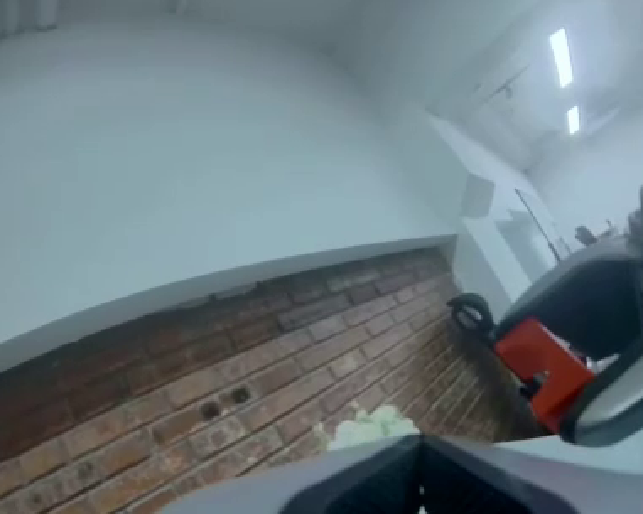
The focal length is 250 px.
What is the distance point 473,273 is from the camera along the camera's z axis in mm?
1119

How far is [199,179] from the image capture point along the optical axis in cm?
66.4

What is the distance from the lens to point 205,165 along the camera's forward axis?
694mm

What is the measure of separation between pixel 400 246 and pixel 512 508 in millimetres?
973

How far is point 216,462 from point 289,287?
1.529 ft

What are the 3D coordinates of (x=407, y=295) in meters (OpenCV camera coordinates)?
(0.320, 0.142, 0.916)

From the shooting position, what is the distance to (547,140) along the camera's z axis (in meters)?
3.68

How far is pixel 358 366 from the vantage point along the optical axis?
2.210 feet

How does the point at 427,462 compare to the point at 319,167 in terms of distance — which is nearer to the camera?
the point at 427,462

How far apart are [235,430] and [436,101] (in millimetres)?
1794

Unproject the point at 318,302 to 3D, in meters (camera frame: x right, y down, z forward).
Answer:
(-0.012, 0.130, 0.746)

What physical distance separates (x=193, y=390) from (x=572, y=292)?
64.6cm

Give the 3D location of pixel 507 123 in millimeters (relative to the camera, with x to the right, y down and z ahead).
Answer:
(2597, -2214, 3104)

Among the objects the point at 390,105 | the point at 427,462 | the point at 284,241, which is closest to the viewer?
the point at 427,462

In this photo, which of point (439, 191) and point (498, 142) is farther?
point (498, 142)

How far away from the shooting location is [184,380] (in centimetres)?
51.3

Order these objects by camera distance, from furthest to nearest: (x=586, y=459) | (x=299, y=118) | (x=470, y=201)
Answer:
(x=470, y=201) → (x=299, y=118) → (x=586, y=459)

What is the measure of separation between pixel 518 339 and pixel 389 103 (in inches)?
68.22

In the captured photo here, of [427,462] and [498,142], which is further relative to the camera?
[498,142]

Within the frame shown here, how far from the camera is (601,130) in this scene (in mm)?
2925

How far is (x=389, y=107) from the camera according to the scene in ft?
4.83

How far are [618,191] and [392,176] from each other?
530.7 cm

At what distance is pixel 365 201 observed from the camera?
3.023 ft
